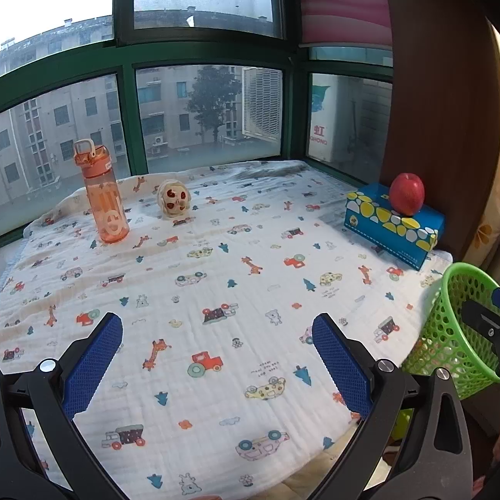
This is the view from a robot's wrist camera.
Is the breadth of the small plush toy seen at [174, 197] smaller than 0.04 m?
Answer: no
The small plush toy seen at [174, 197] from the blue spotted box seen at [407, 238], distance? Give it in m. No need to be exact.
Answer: 0.51
